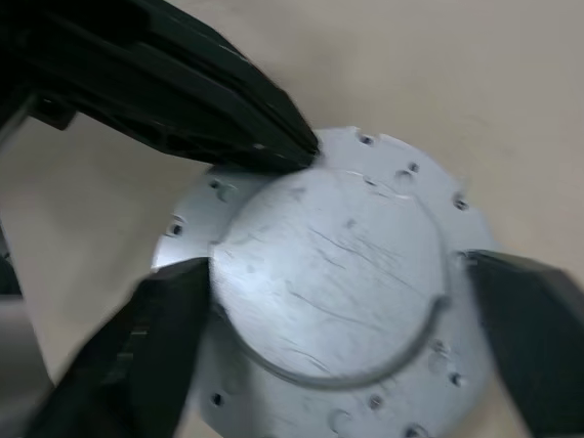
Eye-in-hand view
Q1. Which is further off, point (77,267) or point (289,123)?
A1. point (77,267)

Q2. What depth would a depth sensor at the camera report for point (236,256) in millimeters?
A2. 101

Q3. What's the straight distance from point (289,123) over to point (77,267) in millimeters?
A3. 92

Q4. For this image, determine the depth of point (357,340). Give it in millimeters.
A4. 90

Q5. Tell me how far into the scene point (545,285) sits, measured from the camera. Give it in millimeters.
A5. 73

